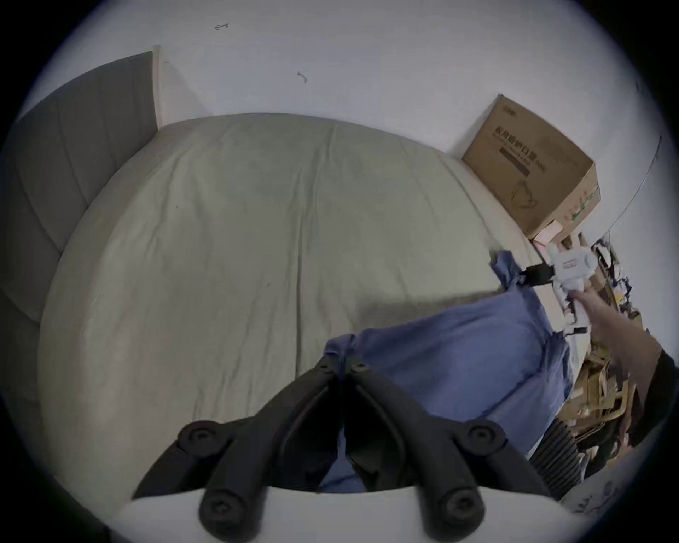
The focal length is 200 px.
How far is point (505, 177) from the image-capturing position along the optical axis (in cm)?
66.4

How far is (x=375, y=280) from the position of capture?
27.6 cm

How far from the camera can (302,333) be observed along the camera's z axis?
0.699ft

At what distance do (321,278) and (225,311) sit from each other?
0.409ft

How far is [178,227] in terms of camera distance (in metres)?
0.241

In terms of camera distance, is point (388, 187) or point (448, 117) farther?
point (448, 117)

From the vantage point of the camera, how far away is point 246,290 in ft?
0.730

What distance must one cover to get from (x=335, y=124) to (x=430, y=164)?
1.264ft

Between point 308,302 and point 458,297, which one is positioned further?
point 458,297

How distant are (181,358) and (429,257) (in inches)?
15.34

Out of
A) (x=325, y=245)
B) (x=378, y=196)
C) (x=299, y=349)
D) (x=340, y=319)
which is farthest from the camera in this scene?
(x=378, y=196)

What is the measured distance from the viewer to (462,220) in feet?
1.476

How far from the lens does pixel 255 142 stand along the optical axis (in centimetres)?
42.2

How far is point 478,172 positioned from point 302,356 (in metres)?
1.161

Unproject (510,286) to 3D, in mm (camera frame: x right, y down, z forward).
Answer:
(383, 32, 346)

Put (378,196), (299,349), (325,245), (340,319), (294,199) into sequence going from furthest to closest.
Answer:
(378,196), (294,199), (325,245), (340,319), (299,349)

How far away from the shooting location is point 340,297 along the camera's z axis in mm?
249

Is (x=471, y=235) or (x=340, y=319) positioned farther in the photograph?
(x=471, y=235)

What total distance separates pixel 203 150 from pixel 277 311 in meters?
0.468

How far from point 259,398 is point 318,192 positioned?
334 millimetres

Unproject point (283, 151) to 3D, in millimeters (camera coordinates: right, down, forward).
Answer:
(-135, -291, 418)

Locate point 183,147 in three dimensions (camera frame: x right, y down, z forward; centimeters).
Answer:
(-42.5, -34.0, 36.7)

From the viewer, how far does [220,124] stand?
18.87 inches
